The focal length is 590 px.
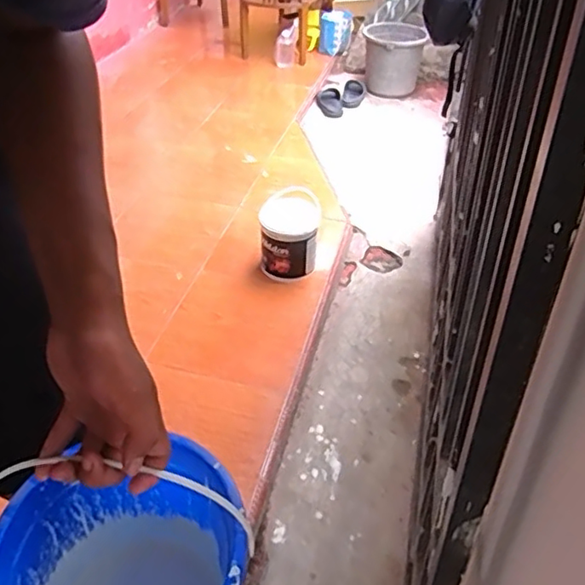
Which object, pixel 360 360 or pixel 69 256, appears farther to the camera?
pixel 360 360

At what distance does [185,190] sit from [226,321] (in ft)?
2.49

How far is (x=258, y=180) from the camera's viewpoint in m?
2.17

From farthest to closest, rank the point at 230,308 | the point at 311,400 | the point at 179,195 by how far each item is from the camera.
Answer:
the point at 179,195
the point at 230,308
the point at 311,400

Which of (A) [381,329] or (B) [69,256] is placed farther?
(A) [381,329]

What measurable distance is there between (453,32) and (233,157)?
3.463ft

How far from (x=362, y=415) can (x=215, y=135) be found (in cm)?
146.3

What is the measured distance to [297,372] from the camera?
4.931ft

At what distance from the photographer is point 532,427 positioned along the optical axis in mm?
566

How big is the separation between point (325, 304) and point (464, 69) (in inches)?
30.95

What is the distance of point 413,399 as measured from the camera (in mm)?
1507

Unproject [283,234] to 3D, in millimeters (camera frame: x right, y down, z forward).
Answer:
(-26, -164, 1644)

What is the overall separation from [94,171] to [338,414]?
1135mm

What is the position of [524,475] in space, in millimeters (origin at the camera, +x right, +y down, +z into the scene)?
(213, 166, 561)

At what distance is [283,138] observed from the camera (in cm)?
238.8

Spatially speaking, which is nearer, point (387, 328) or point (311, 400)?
point (311, 400)

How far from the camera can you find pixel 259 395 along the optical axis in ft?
4.74

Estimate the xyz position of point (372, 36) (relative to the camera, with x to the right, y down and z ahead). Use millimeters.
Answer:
(369, -1178, 2605)

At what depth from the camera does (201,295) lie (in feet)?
5.53

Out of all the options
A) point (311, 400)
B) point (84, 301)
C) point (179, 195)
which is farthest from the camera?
point (179, 195)

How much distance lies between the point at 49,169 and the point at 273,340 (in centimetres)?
116.8

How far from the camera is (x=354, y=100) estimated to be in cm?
275.3

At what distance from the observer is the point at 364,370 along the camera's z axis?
157.1 centimetres
